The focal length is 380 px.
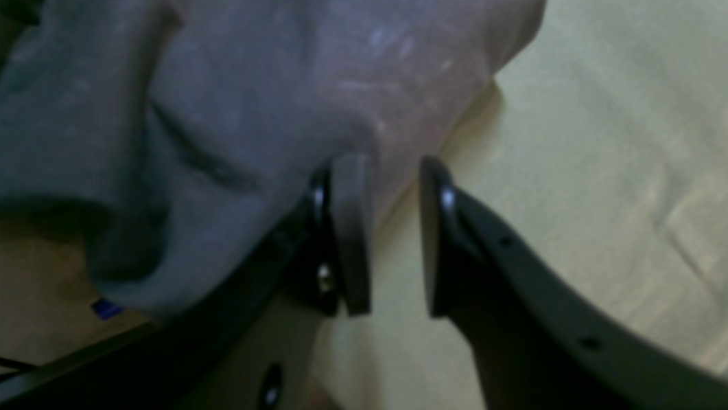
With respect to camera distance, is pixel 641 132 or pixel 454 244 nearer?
pixel 454 244

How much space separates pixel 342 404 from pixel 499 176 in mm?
135

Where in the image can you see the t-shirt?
(228,68)

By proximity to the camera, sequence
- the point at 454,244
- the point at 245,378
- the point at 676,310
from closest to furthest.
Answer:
1. the point at 245,378
2. the point at 454,244
3. the point at 676,310

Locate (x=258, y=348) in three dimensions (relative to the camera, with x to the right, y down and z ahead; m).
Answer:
(-0.018, 0.025, 0.066)

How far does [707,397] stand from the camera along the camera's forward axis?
0.04 meters

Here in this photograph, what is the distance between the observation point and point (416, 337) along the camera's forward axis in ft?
0.59

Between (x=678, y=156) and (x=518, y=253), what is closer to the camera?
(x=518, y=253)

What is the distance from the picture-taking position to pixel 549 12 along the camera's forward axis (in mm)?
187

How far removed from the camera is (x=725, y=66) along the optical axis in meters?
0.18

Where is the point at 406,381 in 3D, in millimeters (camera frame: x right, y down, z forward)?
(21, 86, 180)

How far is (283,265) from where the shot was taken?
3.05 inches

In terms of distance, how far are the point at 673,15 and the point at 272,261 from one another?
0.782ft

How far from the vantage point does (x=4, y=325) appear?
181 mm

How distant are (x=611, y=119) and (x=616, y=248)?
66 millimetres

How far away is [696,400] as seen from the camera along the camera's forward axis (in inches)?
1.63

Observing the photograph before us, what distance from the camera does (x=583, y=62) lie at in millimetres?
185

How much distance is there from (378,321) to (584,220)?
0.379ft
